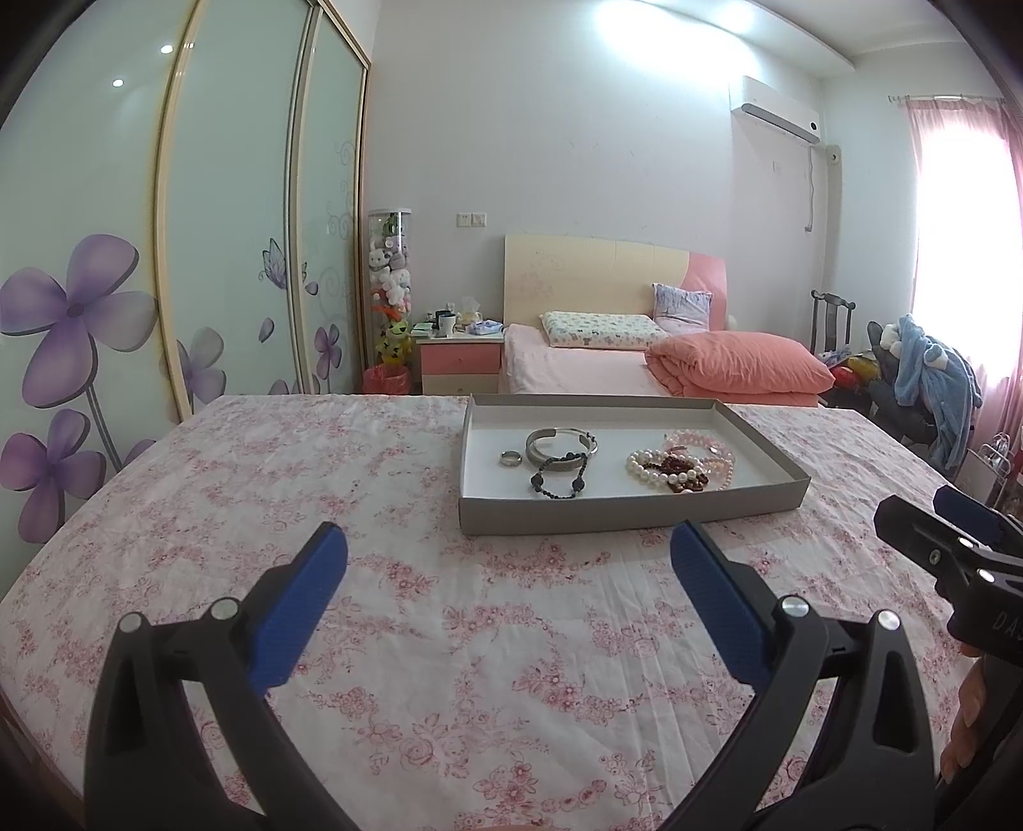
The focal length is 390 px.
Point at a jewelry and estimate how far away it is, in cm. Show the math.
Pixel: (587, 440)
Edges: (525, 449), (598, 449)
Size in pixels = 598 - 525 = 73 px
True size ≈ 7.6 cm
Distance = focal length · true size / size in pixels = 390 · 7.6 / 73 = 40.6 cm
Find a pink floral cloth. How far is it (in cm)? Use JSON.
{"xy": [484, 679], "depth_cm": 17.7}
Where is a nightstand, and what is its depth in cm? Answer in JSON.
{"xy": [460, 365], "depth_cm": 212.5}
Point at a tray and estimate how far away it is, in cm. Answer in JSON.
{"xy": [499, 500], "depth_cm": 27.3}
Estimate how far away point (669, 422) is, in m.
0.476
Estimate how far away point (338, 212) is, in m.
1.761
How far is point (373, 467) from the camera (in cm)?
36.8
